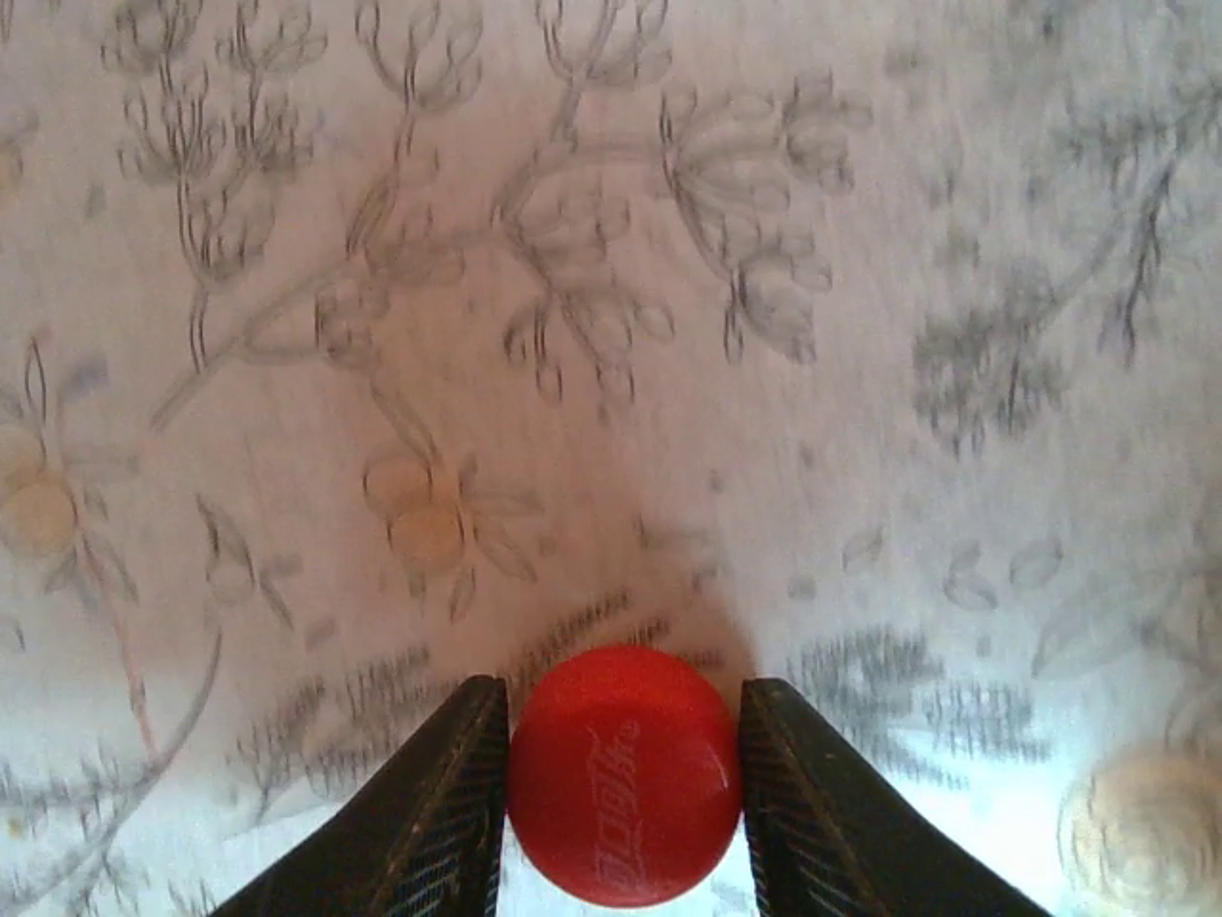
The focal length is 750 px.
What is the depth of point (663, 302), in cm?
9.4
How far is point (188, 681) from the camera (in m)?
0.10
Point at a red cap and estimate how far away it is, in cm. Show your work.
Position in the image: (623, 784)
Edge pixels: (508, 776), (737, 776)
Size in the image = 737 - 508 = 229 px
Actual size ≈ 2.7 cm
Distance from the camera = focal length * actual size / size in the image = 750 * 2.7 / 229 = 8.8 cm
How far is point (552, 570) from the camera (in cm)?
9.9
